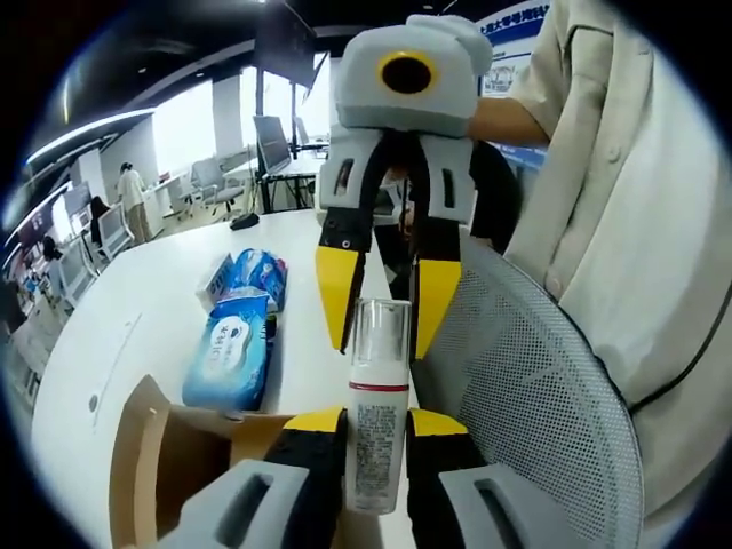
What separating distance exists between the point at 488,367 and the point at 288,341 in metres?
0.268

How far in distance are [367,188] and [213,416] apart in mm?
212

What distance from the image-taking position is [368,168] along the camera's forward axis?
0.115 metres

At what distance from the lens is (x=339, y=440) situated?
0.271ft

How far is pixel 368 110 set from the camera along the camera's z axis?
9.9 cm

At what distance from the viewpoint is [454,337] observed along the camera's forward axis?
0.291 meters

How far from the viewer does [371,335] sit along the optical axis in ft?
0.355

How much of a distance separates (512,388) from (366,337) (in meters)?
0.186

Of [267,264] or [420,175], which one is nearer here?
[420,175]

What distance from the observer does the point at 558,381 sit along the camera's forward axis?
16.3 centimetres

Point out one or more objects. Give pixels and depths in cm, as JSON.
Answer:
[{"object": "bottle", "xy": [376, 412], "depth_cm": 9.9}]

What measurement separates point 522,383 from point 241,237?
702 millimetres

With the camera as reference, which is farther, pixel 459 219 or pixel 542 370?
pixel 542 370

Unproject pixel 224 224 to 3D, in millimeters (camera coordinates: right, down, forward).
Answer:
(-516, -250, 673)

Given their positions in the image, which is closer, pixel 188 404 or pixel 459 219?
pixel 459 219

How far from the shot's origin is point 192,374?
9.15 inches

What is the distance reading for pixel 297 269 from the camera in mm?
467

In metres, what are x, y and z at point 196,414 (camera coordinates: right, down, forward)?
(-0.161, 0.104, 0.151)
